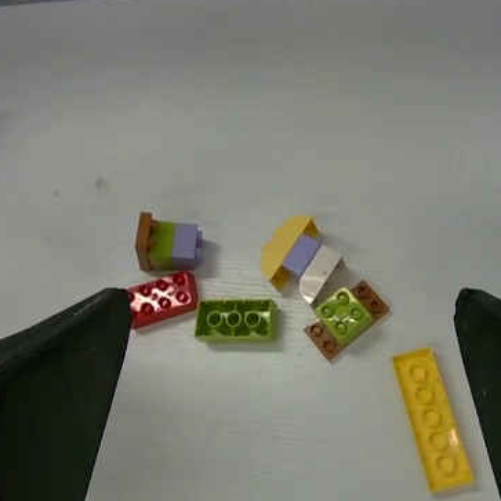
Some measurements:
Operator: How long does the long yellow brick measure from end to end? In centimetres, please. A rough figure will do.
Robot: 10 cm
Operator: What gripper opening do I need for the long yellow brick? In centimetres, please. A rough figure will do.
Robot: 3 cm
Operator: How far does the camera sit from the long yellow brick? In centimetres, please. A rough figure will do.
Robot: 39 cm
